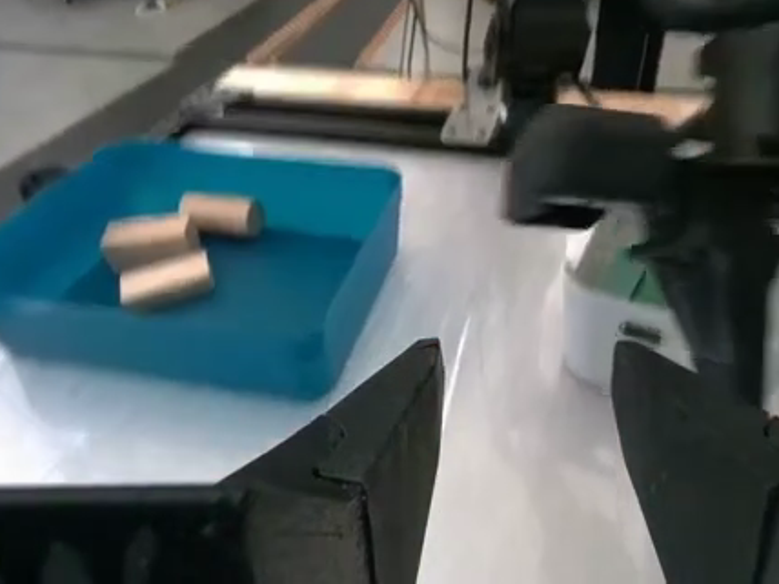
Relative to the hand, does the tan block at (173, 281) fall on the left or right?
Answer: Left.
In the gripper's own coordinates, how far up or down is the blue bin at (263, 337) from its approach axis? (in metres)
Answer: 0.09 m down.
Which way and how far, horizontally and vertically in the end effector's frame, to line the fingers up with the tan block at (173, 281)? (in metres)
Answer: 0.23 m to the left and 0.10 m down.
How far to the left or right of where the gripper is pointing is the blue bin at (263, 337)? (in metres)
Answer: 0.13 m to the left.
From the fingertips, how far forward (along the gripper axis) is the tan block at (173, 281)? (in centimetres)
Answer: 30 cm.
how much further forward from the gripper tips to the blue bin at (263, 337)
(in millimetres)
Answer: 194 mm.
